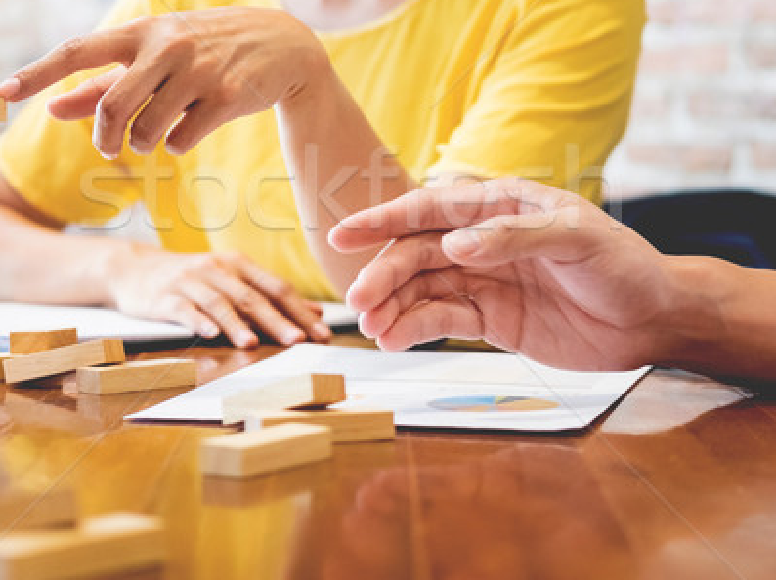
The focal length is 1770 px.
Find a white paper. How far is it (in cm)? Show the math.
Location: (429, 387)
Opposite edges: (131, 414), (624, 391)
Size in the image = √((624 - 131)² + (414 - 391)²) = 494 px
Actual size ≈ 24.6 cm
Depth = focal length · actual size / size in the image = 1770 · 24.6 / 494 = 88.1 cm
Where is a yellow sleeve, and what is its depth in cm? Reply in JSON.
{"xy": [558, 82], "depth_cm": 122.6}
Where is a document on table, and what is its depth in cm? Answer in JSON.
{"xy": [79, 321], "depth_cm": 107.2}
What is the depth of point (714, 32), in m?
1.688
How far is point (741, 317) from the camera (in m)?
0.889
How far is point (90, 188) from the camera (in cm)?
132.1
